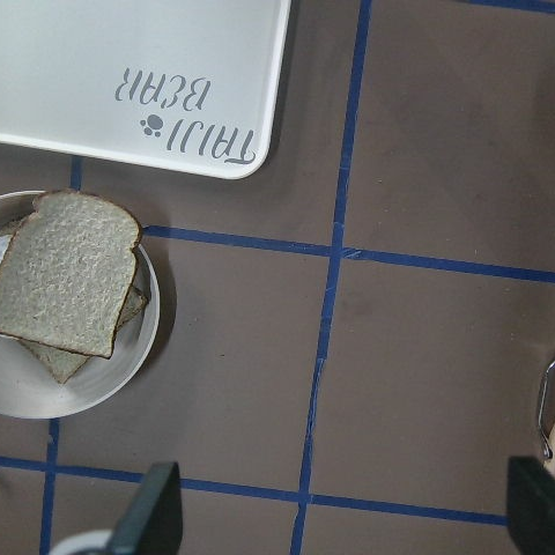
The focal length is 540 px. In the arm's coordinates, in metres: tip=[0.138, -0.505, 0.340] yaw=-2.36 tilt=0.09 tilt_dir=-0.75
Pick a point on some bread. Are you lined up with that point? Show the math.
Bread: at (63, 280)
Spot straight below the gripper: (316, 330)
Gap right in the picture ≈ -0.215 m
Gap up in the picture ≈ 0.054 m
Picture right, in the arm's axes = (cos(yaw), sin(yaw)) = (cos(-2.36), sin(-2.36)) = (-0.710, -0.704)
Picture up, in the arm's axes = (-sin(yaw), cos(yaw)) = (0.704, -0.710)
Move = gap right × picture right + gap up × picture up = -0.215 × (-0.710, -0.704) + 0.054 × (0.704, -0.710) = (0.191, 0.113) m
Goal = tip + move = (0.138, -0.505) + (0.191, 0.113) = (0.329, -0.392) m
Length of the move = √(0.191² + 0.113²) = 0.222 m
Lined up (within 0.02 m)? 0.222 ≥ 0.02, so no
